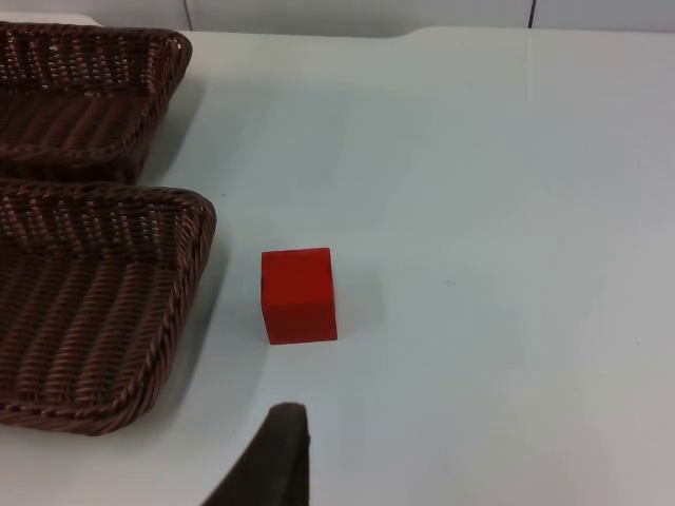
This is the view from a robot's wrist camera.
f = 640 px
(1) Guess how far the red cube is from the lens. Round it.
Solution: 44 cm.
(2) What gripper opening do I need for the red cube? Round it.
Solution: About 5 cm, judging by the image.
